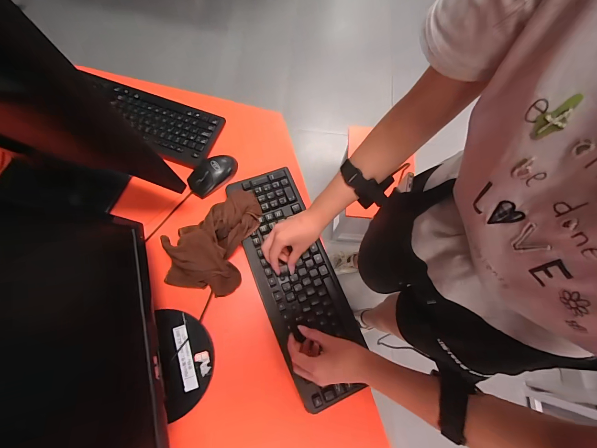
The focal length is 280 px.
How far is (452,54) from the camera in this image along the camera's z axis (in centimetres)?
24.0

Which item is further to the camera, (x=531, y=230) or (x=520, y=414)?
(x=520, y=414)

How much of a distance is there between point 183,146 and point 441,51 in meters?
0.523

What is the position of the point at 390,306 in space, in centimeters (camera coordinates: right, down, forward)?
(24.4, 21.7, 75.4)

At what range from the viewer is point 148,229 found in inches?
22.88

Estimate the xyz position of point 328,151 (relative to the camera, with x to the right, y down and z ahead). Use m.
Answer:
(0.167, -0.396, 1.567)

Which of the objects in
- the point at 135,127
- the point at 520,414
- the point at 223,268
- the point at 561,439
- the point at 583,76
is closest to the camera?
the point at 583,76

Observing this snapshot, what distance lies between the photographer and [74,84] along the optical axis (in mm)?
629

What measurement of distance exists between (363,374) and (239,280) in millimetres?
269

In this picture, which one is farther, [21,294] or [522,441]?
[21,294]

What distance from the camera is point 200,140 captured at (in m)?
0.624

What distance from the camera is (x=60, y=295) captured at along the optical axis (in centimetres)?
56.3

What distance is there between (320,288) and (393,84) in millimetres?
2151

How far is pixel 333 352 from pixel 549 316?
25.5cm

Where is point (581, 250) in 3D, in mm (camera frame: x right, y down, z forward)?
(197, 18, 198)

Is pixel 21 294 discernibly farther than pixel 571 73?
Yes

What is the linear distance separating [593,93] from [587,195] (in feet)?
0.210

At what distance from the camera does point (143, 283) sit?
1.587 ft

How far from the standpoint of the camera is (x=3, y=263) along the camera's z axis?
52.0 centimetres

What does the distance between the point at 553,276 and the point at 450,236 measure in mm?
135

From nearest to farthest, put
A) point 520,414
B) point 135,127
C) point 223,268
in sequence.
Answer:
point 520,414
point 223,268
point 135,127

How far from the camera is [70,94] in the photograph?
63.0cm

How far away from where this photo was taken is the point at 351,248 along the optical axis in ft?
4.304
